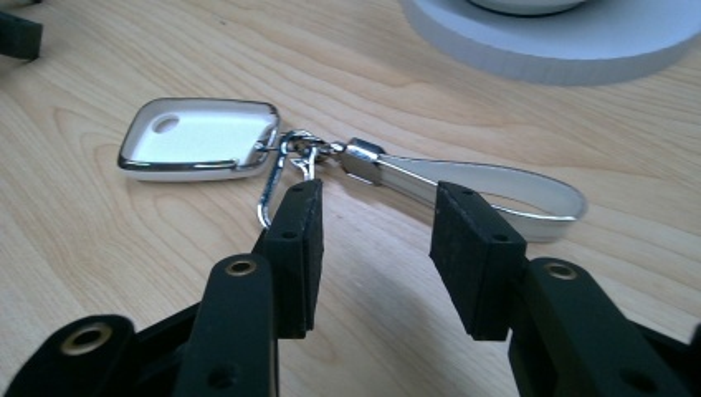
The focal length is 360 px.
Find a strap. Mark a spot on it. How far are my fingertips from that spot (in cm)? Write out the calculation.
Where the fingertips would meet: pixel (378, 219), depth ≈ 11.2 cm
Strap: pixel (412, 176), depth ≈ 13.7 cm
Ahead = object depth − fingertip depth = 13.7 − 11.2 = 2.5 cm
Right of the fingertips ≈ 1.5 cm
Down from the fingertips ≈ -1.5 cm
Straight-line distance = √(ahead² + right² + down²) = √(2.5² + 1.5² + (-1.5)²) = 3.3 cm
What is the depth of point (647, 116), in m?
0.163
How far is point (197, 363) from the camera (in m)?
0.048
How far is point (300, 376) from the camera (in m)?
0.113
